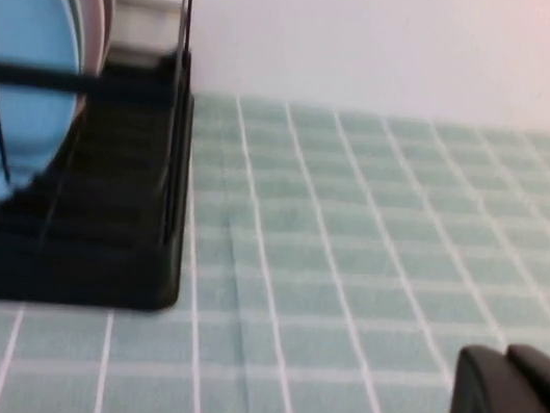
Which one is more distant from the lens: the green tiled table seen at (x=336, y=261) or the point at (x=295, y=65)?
The point at (x=295, y=65).
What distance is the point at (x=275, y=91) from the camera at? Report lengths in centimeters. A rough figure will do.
61 centimeters.
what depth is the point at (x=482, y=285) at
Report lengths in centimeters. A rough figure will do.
44 centimeters.
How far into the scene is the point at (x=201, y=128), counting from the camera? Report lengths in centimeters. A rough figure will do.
55 centimeters.
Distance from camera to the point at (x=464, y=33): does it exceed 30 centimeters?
Yep.
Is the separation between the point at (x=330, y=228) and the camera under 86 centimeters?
Yep.
